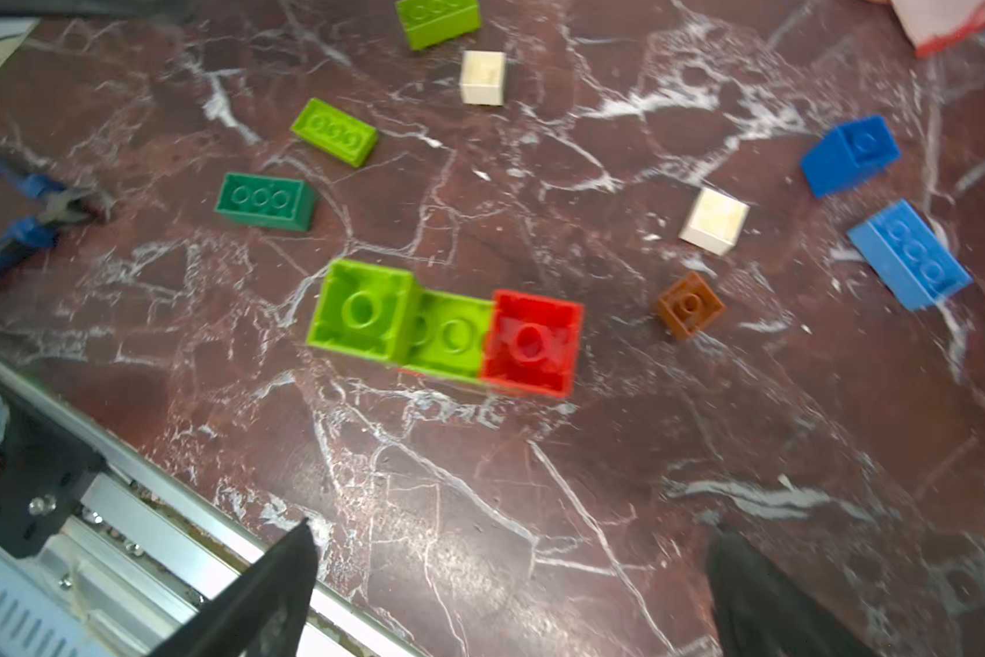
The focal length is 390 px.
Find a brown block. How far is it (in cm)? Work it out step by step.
Location: (690, 304)
Endpoints: (665, 325), (710, 288)
Span in the image = sqrt((710 - 665)^2 + (325 - 288)^2) = 58 px
Real span ≈ 3.8 cm
Depth = focal length * real span / span in the image = 390 * 3.8 / 58 = 25.6 cm
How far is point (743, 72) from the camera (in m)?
0.332
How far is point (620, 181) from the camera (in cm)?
31.5
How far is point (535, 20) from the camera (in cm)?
35.4
